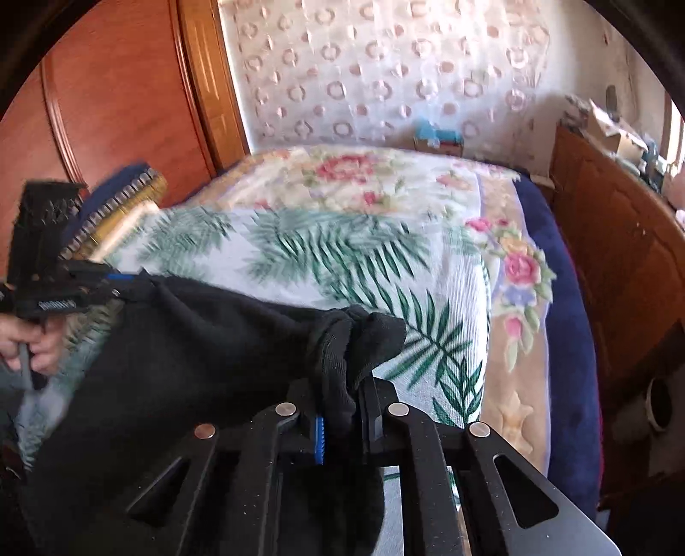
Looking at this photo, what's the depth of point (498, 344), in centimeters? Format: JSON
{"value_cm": 42.3}
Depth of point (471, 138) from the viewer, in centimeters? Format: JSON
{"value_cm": 137.2}
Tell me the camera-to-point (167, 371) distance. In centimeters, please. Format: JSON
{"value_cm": 14.2}
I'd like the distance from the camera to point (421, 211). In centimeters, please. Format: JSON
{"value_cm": 74.2}
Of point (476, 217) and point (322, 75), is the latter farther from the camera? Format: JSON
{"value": true}
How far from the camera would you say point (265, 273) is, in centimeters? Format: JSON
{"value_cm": 22.6}
